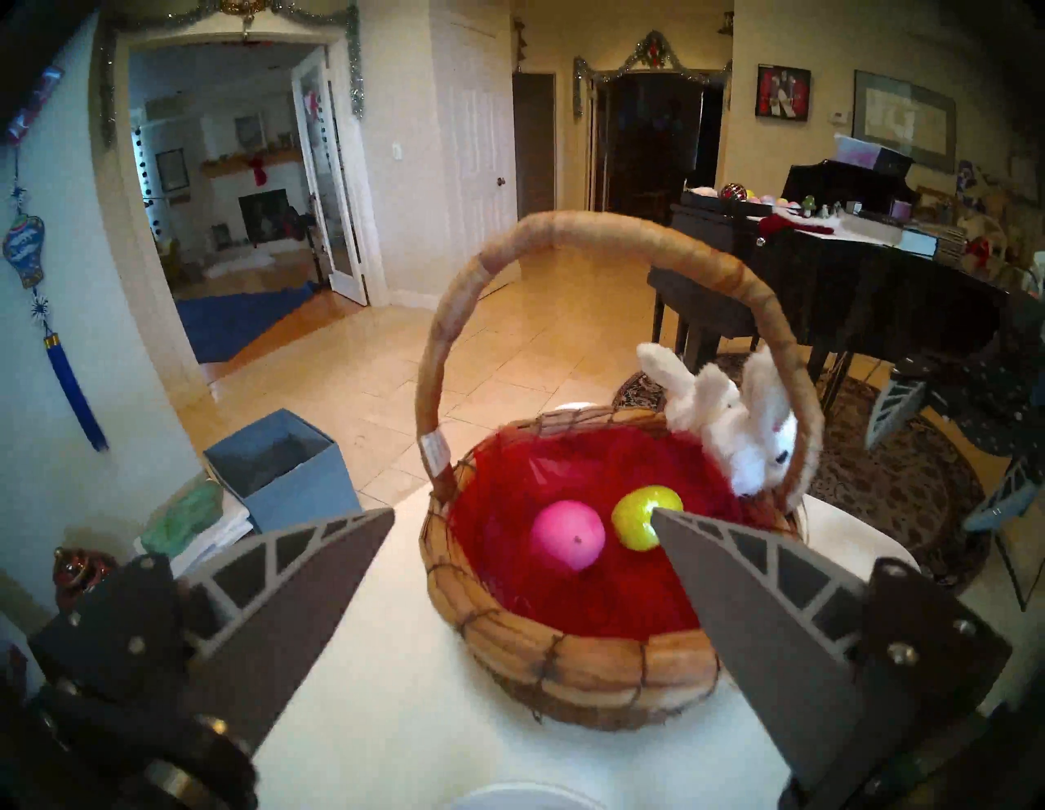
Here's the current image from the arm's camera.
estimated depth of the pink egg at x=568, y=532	20.9 cm
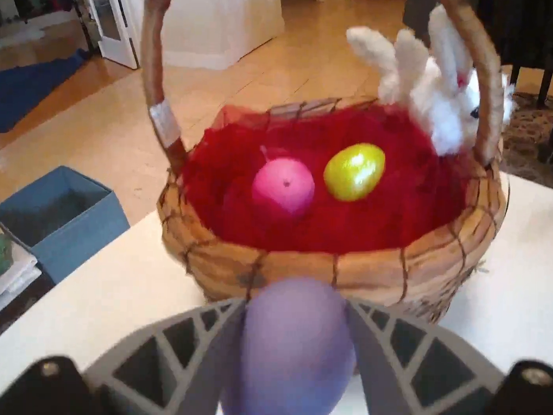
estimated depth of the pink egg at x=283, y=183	23.2 cm
